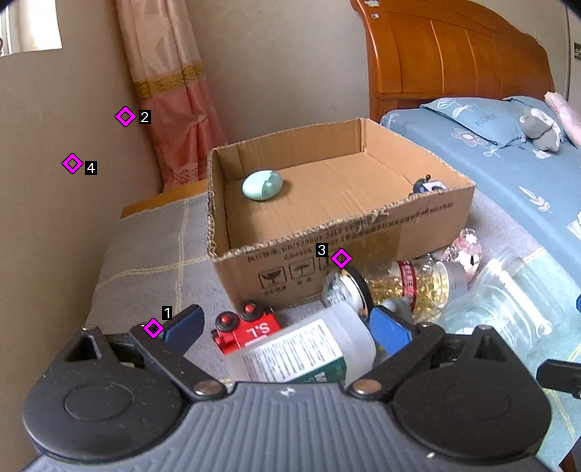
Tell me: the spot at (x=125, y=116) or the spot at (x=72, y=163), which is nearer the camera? spot at (x=72, y=163)
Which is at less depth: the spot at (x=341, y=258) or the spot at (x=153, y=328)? spot at (x=153, y=328)
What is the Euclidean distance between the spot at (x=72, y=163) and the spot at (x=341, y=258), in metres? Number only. 0.460
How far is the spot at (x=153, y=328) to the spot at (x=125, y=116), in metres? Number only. 0.751
